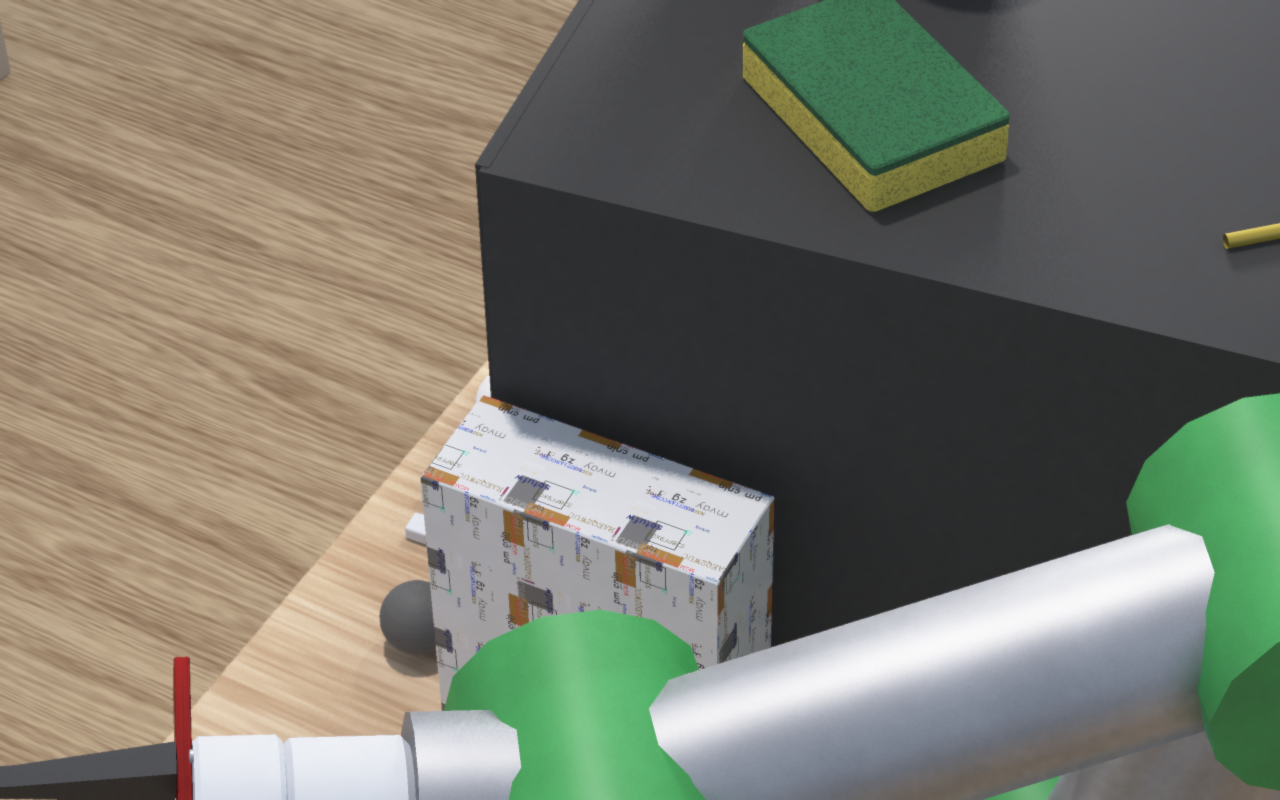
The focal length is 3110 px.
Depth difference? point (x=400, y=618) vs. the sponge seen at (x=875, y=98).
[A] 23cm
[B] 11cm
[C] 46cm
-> A
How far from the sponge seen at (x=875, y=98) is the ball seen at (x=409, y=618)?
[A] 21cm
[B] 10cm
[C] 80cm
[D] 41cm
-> D
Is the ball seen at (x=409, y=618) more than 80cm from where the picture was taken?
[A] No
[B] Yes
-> B
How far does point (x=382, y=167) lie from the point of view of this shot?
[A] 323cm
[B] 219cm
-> A
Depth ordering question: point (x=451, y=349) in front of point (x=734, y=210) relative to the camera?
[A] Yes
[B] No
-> B
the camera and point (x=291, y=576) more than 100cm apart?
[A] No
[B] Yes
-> B
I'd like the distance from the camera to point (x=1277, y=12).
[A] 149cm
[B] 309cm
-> A
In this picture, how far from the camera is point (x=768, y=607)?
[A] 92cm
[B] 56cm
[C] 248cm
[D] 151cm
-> D
